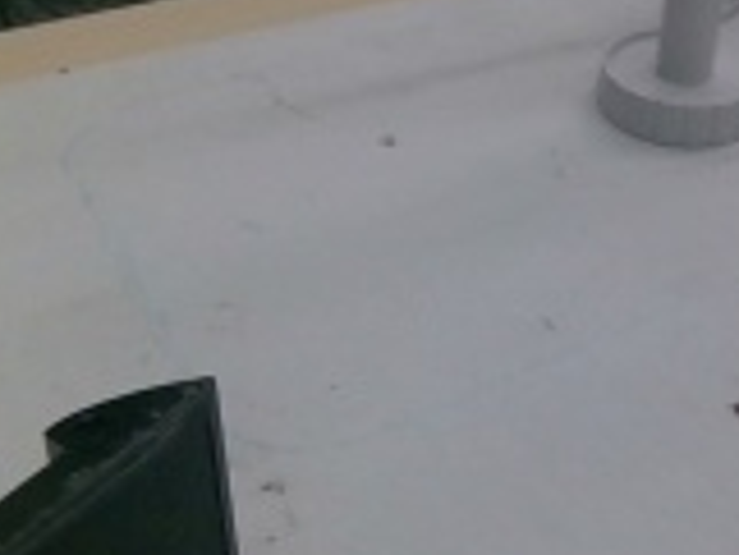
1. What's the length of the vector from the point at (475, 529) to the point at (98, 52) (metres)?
That's roughly 0.256 metres.
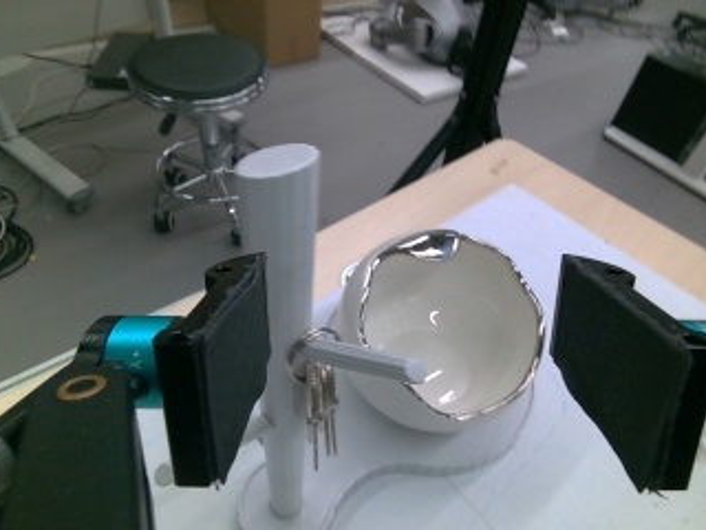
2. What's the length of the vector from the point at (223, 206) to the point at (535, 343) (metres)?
That's roughly 1.267 metres.
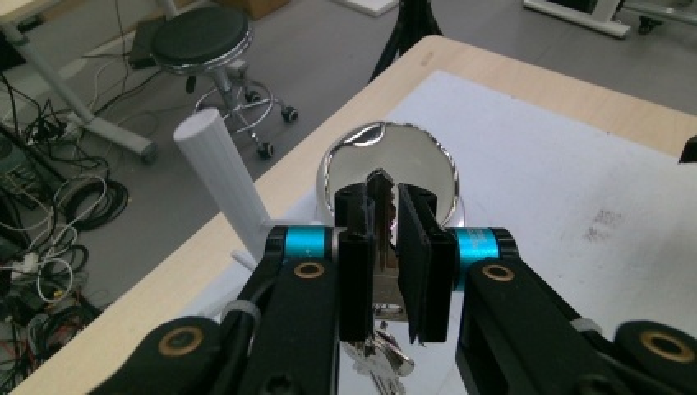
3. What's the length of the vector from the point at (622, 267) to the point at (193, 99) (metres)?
That's roughly 1.695 metres.
